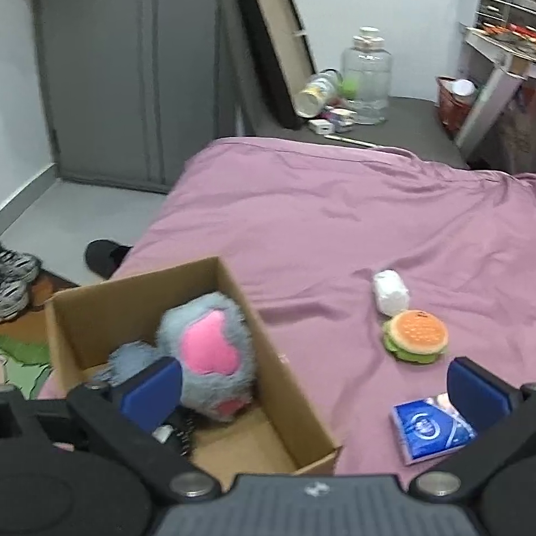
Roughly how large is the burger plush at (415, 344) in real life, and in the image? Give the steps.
True size ≈ 5.3 cm
Edge pixels: (415, 310), (415, 363)
Size in the image = 363 - 310 = 53 px
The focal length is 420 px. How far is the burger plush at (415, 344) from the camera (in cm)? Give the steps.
Depth = focal length * true size / size in the image = 420 * 5.3 / 53 = 42.0 cm
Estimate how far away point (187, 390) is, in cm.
29.3
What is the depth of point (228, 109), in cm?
125.5
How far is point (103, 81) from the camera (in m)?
1.230
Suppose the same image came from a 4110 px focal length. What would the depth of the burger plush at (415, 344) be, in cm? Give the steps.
Depth = focal length * true size / size in the image = 4110 * 5.3 / 53 = 411.0 cm
